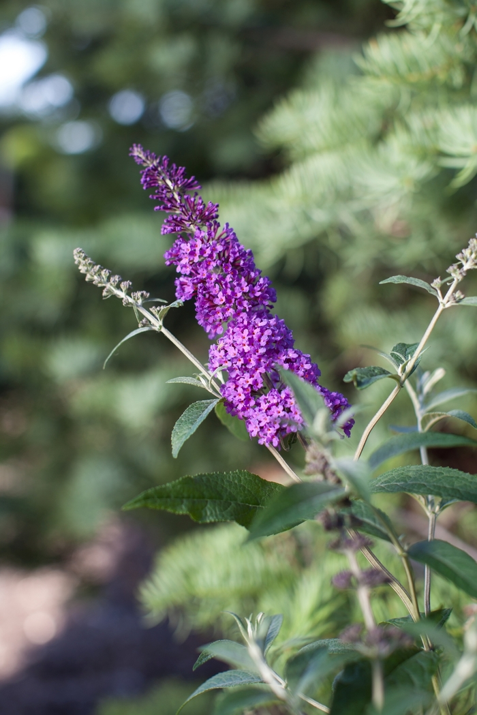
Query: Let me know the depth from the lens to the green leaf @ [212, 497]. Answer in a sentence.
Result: Looking through the camera, the green leaf @ [212, 497] is about 32.7 centimeters away.
